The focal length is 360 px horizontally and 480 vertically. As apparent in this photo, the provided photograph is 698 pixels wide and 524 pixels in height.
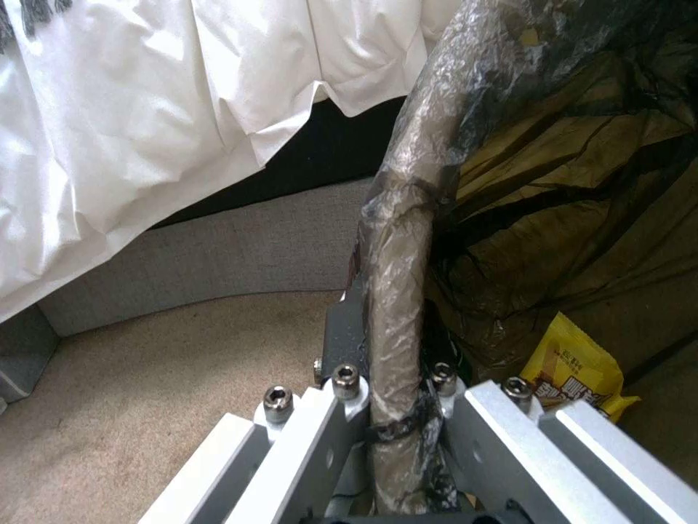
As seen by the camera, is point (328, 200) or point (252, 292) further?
point (252, 292)

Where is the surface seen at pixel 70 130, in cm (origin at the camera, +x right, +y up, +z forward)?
(-33.2, 12.0, 41.8)

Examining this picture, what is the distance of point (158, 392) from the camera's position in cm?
58.6

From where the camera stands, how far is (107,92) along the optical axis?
41.1 centimetres

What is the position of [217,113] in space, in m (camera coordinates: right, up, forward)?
(-0.160, 0.139, 0.432)

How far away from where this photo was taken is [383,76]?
0.426 metres

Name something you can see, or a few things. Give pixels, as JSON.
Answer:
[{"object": "yellow packet", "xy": [574, 372]}]

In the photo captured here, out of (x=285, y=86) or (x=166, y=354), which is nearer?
(x=285, y=86)

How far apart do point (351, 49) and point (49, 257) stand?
472mm

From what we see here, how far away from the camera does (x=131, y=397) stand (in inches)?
23.23

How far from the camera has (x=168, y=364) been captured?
626 millimetres

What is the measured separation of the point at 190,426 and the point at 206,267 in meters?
0.242

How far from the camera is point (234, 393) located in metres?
0.562

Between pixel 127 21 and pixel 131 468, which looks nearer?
pixel 127 21

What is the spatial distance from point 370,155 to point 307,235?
0.162 meters

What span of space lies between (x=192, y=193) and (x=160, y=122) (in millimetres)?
87

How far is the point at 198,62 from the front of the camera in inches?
16.36

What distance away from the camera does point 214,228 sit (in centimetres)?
64.8
